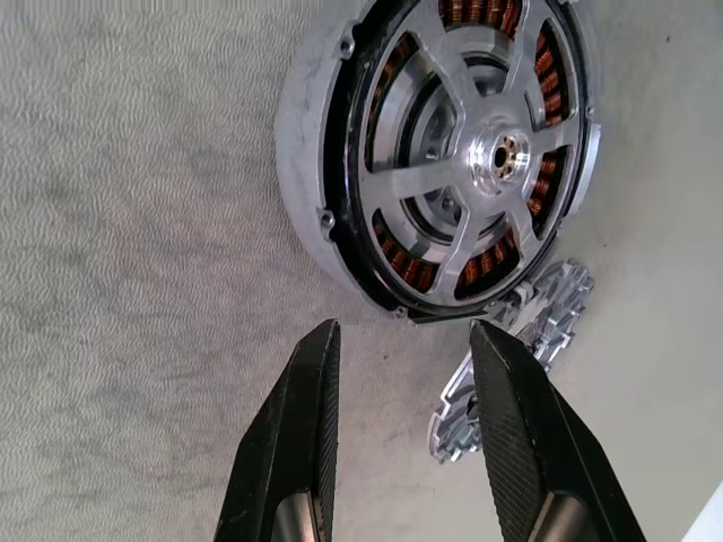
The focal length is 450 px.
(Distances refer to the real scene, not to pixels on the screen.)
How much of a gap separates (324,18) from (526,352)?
3.39 inches

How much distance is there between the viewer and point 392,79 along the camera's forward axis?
0.316ft

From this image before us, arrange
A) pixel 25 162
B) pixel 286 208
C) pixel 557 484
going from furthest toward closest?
pixel 286 208, pixel 25 162, pixel 557 484

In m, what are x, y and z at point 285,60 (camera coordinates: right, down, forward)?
(-0.018, -0.054, 0.113)

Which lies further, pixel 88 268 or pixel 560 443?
pixel 88 268

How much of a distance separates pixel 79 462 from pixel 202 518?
47 millimetres

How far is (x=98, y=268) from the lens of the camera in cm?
10.5

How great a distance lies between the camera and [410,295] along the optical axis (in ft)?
0.380

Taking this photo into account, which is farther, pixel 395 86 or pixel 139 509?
pixel 139 509

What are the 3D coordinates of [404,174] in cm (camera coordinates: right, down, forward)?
(1.1, -2.2, 10.3)

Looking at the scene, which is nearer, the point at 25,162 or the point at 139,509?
the point at 25,162

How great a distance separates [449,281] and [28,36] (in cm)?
10.8

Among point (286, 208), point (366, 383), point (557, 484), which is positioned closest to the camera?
point (557, 484)

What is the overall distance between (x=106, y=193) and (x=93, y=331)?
3.4 cm

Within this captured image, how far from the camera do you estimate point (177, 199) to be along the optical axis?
0.360ft

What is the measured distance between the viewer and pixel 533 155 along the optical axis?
0.432 ft

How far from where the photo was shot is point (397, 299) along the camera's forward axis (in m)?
0.115

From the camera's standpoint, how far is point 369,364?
163mm

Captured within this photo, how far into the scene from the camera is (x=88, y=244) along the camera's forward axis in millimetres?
102

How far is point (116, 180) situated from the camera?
0.101m

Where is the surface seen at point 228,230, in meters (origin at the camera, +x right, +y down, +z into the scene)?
(-0.034, -0.010, 0.119)

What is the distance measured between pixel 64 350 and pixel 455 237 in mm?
102

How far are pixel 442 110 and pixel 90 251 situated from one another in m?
0.089
